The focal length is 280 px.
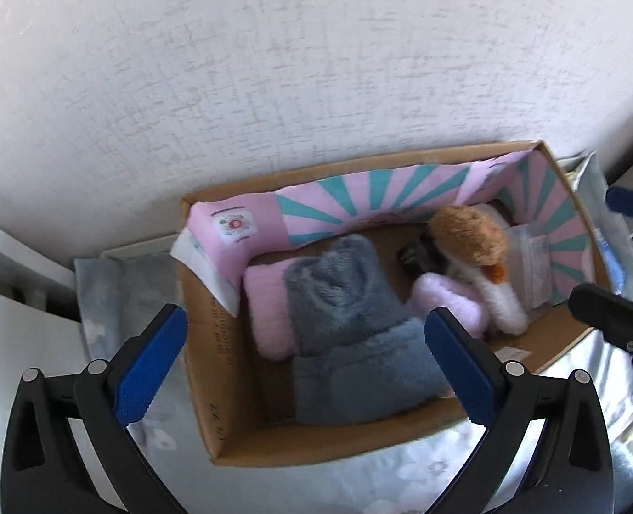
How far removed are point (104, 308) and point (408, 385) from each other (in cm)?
27.8

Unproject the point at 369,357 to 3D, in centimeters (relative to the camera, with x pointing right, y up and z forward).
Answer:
(3.1, -5.9, 15.6)

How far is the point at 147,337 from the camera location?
0.266 ft

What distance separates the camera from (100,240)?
234 mm

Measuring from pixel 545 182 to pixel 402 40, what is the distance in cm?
20.2

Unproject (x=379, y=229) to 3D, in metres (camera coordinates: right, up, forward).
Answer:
(0.055, 0.024, 0.246)

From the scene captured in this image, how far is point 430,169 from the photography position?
18.2 cm

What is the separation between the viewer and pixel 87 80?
3.36 inches

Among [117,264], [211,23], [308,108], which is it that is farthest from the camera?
[117,264]

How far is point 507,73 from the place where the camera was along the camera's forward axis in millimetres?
113

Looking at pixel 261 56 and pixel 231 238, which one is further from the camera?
pixel 231 238

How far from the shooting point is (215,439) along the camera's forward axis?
0.14 metres

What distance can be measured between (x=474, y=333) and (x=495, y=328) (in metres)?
0.02

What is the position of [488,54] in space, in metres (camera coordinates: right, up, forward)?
(0.096, 0.106, 0.103)

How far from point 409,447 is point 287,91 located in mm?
291

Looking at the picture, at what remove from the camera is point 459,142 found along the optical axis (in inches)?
6.82

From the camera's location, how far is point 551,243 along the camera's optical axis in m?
0.21

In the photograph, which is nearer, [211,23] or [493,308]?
[211,23]

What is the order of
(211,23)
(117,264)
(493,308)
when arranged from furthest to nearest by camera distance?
1. (117,264)
2. (493,308)
3. (211,23)

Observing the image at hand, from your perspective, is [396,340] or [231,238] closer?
[396,340]

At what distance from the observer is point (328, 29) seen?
0.09 m

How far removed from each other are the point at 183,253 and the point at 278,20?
0.14 m

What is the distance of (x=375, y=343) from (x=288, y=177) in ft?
0.38
